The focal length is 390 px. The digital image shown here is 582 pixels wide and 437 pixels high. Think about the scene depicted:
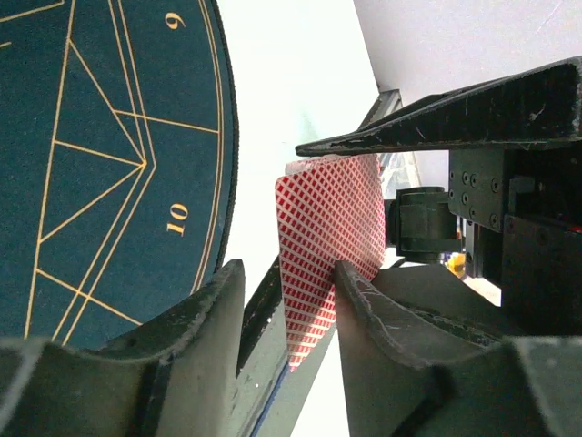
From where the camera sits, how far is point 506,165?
155 mm

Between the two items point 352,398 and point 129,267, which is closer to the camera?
point 352,398

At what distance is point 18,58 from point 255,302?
0.267 m

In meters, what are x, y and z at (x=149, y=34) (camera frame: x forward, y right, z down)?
(0.272, -0.099, -0.129)

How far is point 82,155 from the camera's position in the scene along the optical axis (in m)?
0.235

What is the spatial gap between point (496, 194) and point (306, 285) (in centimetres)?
9.1

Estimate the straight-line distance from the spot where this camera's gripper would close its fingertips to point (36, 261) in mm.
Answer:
152

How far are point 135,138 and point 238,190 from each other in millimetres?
111

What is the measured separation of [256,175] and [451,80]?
17.66 inches

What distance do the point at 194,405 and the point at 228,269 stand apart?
6.1cm

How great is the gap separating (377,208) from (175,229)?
163mm

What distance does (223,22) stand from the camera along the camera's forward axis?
1.110ft

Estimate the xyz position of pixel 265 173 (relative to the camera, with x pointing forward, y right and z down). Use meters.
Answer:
(0.390, -0.025, -0.045)

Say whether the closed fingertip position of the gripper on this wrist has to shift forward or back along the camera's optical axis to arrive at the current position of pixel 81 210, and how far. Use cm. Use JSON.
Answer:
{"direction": "forward", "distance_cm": 8.4}

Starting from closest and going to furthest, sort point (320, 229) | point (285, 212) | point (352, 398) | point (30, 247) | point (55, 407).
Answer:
point (55, 407) < point (352, 398) < point (285, 212) < point (320, 229) < point (30, 247)

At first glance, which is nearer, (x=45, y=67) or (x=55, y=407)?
(x=55, y=407)

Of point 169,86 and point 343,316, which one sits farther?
point 169,86

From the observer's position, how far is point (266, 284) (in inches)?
15.67

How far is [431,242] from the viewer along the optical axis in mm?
425

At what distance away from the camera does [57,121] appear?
0.223 m

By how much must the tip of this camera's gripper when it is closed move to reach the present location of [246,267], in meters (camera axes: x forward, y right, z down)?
(0.217, -0.040, 0.027)

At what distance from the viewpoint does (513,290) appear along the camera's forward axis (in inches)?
5.85

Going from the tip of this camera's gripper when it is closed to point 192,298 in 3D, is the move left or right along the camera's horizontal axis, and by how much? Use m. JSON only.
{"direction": "left", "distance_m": 0.024}

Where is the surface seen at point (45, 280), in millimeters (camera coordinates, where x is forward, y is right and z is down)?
(217, -136, 35)

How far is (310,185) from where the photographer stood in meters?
0.130

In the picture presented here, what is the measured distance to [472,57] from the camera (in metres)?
0.610

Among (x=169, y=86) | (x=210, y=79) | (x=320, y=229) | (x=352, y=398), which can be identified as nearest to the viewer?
(x=352, y=398)
